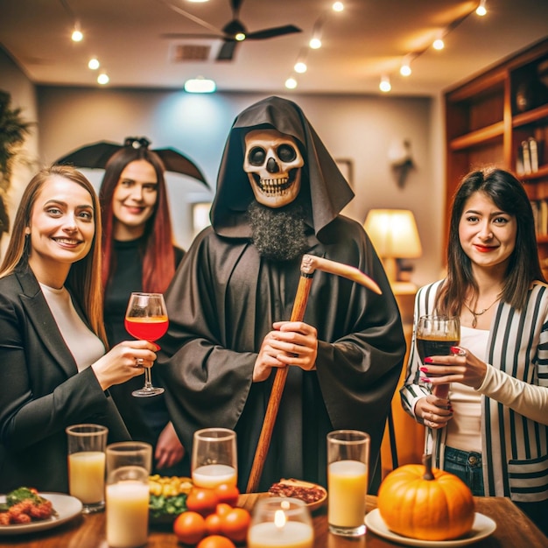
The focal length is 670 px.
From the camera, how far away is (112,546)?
1448 millimetres

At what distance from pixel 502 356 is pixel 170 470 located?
1282 millimetres

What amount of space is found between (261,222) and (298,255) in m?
0.18

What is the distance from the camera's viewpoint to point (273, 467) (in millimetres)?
2334

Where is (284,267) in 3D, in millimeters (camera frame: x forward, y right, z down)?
(2447, 40, -24)

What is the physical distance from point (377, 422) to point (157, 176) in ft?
4.83

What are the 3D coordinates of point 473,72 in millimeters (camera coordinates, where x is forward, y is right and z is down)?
(4480, 1327, -1344)

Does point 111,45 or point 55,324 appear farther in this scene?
point 111,45

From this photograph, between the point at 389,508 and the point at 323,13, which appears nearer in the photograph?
the point at 389,508

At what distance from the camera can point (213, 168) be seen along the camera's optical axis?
4.59m

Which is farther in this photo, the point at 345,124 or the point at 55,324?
the point at 345,124

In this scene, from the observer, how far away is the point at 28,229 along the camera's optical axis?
2.19 meters

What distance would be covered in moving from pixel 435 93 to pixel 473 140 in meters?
0.42

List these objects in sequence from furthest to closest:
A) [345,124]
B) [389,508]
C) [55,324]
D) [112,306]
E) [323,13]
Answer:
[345,124] → [323,13] → [112,306] → [55,324] → [389,508]

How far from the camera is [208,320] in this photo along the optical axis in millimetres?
2426

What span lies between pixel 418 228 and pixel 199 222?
161cm

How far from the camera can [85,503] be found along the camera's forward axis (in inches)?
63.4

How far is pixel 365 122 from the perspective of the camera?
4711 mm

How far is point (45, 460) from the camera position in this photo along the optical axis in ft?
6.81

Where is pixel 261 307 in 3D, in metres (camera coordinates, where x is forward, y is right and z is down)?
(2.40, -0.05, 0.12)

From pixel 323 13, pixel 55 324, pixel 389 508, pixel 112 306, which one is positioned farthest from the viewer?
pixel 323 13

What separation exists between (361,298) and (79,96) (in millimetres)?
3019

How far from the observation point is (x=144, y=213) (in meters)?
2.97
